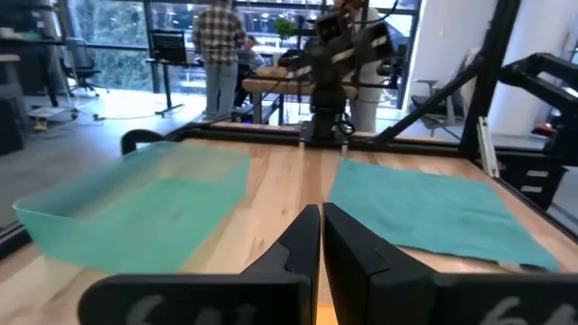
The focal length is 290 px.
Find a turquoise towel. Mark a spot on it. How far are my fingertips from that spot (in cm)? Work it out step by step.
Where the fingertips would meet: pixel (318, 216), depth ~ 11.0 cm
Turquoise towel: pixel (438, 213), depth ~ 48.1 cm
Forward = object depth - fingertip depth = 48.1 - 11.0 = 37.1 cm
Right of the fingertips ~ 23.3 cm
Down from the fingertips ~ 6.0 cm
Total distance = sqrt(forward**2 + right**2 + down**2) = sqrt(37.1**2 + 23.3**2 + 6.0**2) = 44.2 cm
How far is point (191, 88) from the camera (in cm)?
442.7
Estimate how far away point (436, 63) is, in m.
4.265
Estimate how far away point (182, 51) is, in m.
3.545
